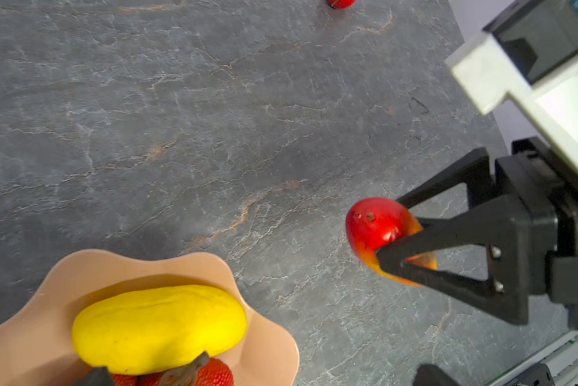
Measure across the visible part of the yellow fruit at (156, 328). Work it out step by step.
Actual size ≈ 11.9 cm
Opposite edges: (73, 346), (244, 311)
Apparent size = √((244 − 73)² + (346 − 311)²) = 175 px
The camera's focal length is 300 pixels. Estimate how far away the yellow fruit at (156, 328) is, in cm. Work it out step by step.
Distance from the camera = focal length × actual size / apparent size = 300 × 11.9 / 175 = 20.4 cm
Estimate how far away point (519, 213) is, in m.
0.146
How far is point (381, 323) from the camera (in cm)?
37.8
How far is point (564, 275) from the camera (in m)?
0.144
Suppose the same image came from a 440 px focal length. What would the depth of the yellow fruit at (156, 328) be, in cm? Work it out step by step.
Distance from the camera = focal length × actual size / apparent size = 440 × 11.9 / 175 = 29.9 cm
